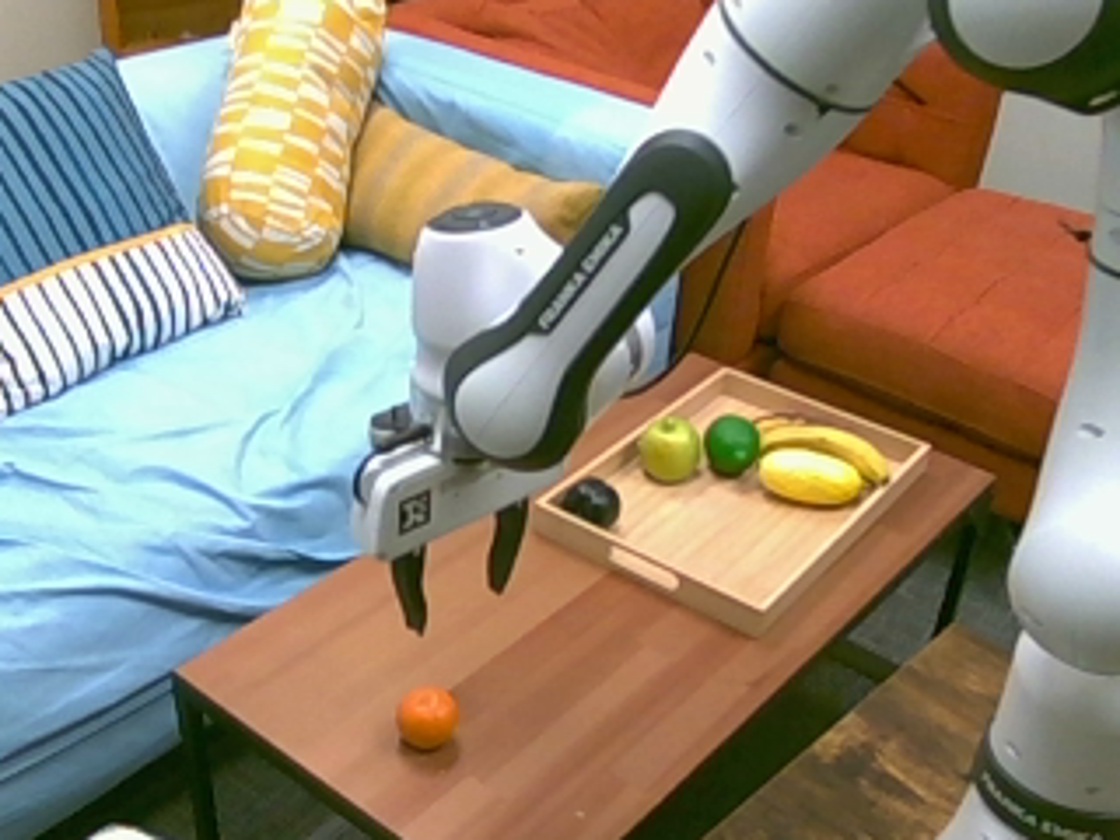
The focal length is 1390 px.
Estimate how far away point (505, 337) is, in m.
0.875
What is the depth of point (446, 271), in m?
0.965
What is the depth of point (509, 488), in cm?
111.4
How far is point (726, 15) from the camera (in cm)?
77.3
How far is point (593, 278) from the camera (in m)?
0.834
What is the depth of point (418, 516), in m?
1.056
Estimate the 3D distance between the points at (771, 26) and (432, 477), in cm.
42.3
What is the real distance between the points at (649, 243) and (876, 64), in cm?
15.6
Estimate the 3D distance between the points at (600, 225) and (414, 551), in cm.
35.0
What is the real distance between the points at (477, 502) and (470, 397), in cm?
21.3
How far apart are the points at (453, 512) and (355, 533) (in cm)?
8.0
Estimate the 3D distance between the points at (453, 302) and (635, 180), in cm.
20.5
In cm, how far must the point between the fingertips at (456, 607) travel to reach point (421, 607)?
5.7
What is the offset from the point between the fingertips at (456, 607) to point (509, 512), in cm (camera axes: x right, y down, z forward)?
4.3, -8.0, -2.9
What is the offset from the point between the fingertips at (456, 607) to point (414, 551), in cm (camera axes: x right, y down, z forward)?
-3.3, -5.0, -8.6
